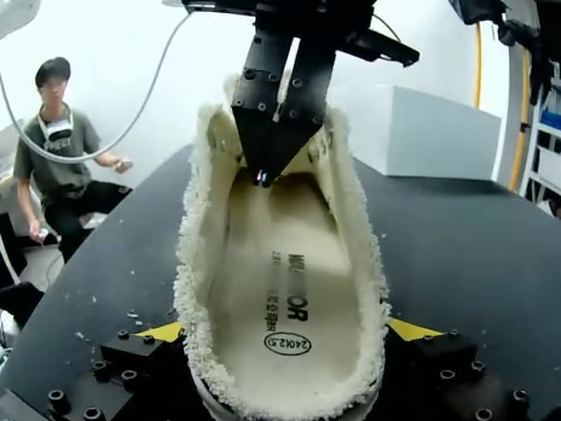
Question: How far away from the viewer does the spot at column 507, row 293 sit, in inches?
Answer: 5.0 in.

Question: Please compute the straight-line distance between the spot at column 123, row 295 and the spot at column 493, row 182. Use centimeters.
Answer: 62.2 cm.

